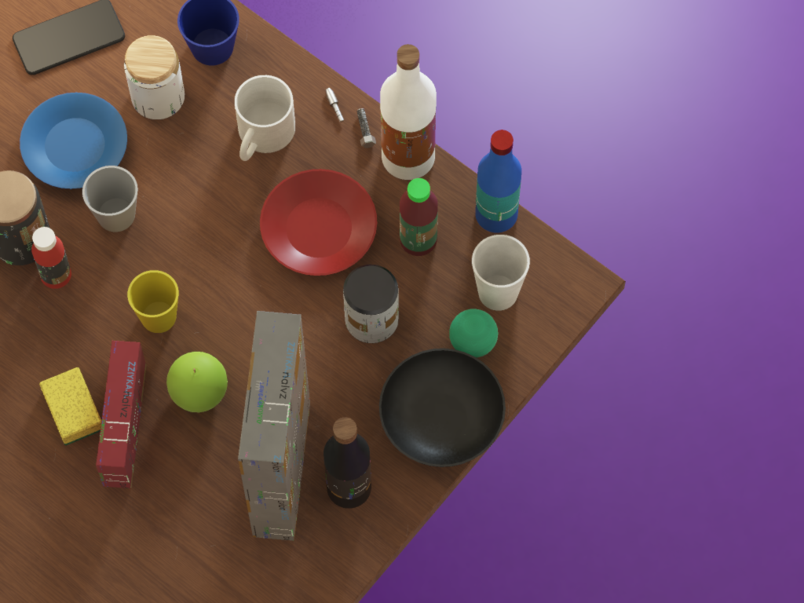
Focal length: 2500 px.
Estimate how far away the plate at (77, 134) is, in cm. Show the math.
Real size ≈ 15.0 cm
Edges: (27, 166), (117, 111)
Size in the image = √((117 - 27)² + (166 - 111)²) = 105 px
Distance = focal length × real size / size in the image = 2500 × 15.0 / 105 = 357.1 cm
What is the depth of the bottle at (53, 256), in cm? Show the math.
Real size ≈ 4.1 cm
Edges: (35, 262), (64, 253)
Size in the image = √((64 - 35)² + (262 - 253)²) = 30 px
Distance = focal length × real size / size in the image = 2500 × 4.1 / 30 = 341.7 cm
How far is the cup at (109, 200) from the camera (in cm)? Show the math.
Real size ≈ 9.2 cm
Edges: (109, 166), (109, 231)
Size in the image = 231 - 166 = 65 px
Distance = focal length × real size / size in the image = 2500 × 9.2 / 65 = 353.8 cm
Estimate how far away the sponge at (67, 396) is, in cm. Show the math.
Real size ≈ 9.5 cm
Edges: (58, 374), (84, 437)
Size in the image = √((84 - 58)² + (437 - 374)²) = 68 px
Distance = focal length × real size / size in the image = 2500 × 9.5 / 68 = 349.3 cm
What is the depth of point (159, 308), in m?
3.469
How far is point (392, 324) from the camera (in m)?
3.423
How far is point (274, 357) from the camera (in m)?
3.104
